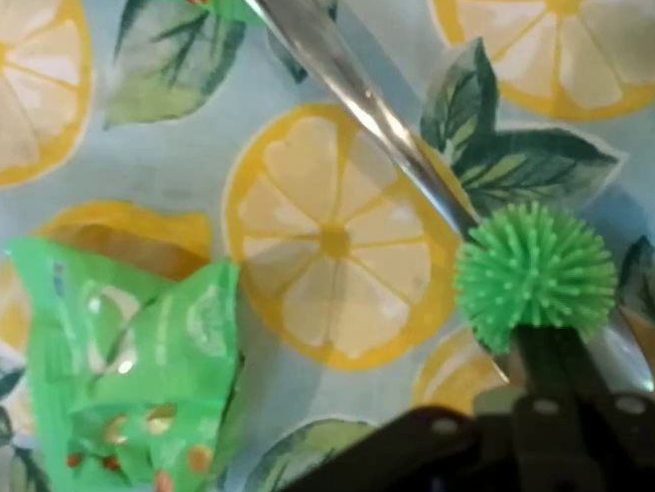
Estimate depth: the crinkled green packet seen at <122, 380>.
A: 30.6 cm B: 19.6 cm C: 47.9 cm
B: 19.6 cm

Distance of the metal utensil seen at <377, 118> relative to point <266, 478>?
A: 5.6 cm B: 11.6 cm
B: 11.6 cm

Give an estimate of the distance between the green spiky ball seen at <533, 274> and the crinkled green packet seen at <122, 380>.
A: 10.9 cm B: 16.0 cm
A: 10.9 cm

